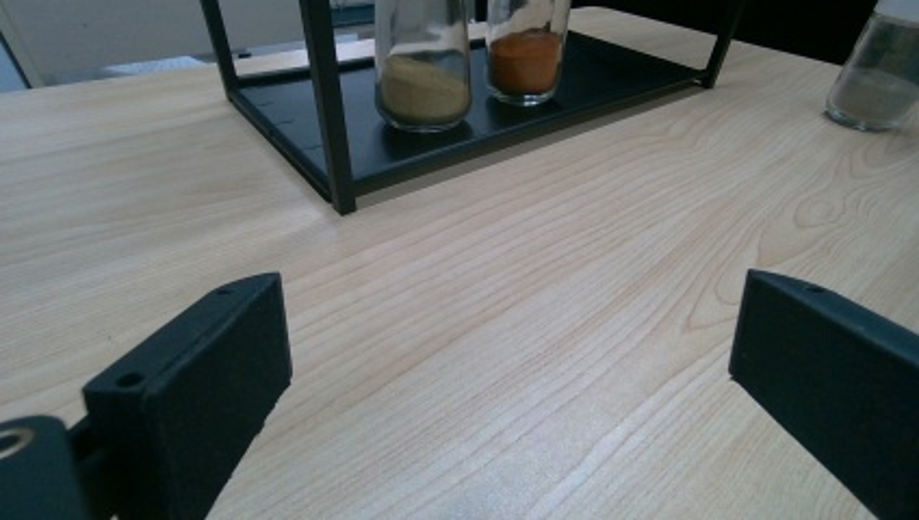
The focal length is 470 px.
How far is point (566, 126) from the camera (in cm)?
40.2
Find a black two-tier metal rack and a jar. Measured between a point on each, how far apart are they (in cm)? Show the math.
Black two-tier metal rack: at (324, 133), depth: about 26.0 cm
Jar: at (423, 33), depth: about 30.5 cm
Offset across the image: about 9.3 cm
Depth offset = 30.5 - 26.0 = 4.5 cm
Total distance = sqrt(offset across the image^2 + depth offset^2) = sqrt(9.3^2 + 4.5^2) = 10.3 cm
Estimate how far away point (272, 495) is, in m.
0.163
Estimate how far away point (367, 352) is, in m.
0.212
